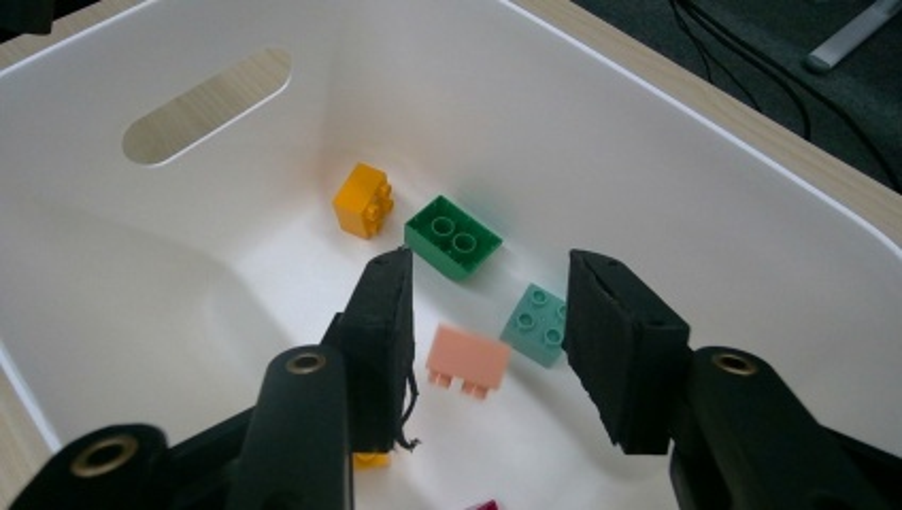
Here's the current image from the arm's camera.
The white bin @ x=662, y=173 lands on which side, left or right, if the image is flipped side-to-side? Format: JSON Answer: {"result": "left"}
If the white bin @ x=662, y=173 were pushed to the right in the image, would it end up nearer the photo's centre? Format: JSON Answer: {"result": "no"}
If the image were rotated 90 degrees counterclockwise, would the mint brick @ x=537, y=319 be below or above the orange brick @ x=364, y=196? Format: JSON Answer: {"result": "above"}
